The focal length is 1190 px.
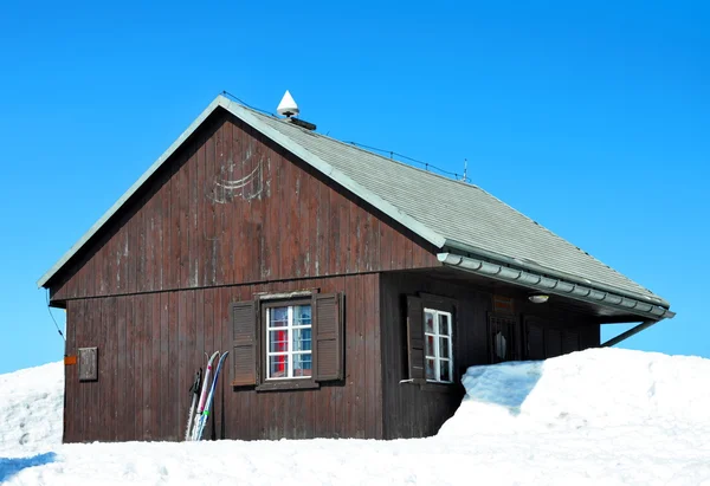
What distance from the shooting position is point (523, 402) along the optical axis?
62.3 ft

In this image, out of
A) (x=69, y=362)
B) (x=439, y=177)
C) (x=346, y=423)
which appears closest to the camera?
(x=346, y=423)

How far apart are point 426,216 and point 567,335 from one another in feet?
24.1

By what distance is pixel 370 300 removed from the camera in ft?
60.0

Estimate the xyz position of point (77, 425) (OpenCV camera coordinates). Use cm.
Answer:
(-497, 326, 2128)

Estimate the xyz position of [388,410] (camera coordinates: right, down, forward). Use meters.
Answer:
(0.51, 2.56, 18.12)

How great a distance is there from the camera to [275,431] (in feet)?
62.2

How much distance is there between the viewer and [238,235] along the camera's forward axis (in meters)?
19.9

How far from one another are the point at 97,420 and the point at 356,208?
6.38 m

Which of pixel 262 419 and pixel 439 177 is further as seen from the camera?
pixel 439 177

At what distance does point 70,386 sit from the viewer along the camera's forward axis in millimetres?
21516

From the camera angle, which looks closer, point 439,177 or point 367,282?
point 367,282

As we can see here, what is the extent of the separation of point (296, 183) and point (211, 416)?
4.13m

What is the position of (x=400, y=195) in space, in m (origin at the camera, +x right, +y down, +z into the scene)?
(0.76, -0.79, 19.81)

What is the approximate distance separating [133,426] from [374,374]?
503 cm

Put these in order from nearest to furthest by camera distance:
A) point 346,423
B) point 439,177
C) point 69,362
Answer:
point 346,423, point 69,362, point 439,177

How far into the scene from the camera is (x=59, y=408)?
28641 millimetres

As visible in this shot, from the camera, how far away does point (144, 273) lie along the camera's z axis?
2086 centimetres

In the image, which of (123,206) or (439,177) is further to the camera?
(439,177)

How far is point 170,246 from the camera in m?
20.7

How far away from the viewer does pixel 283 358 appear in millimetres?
19125

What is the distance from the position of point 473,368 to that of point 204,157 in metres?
5.86

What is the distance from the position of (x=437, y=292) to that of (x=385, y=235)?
2.02 metres
